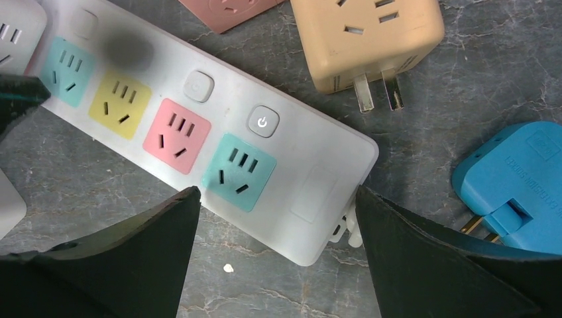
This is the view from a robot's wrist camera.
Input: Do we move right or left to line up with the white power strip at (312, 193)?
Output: right
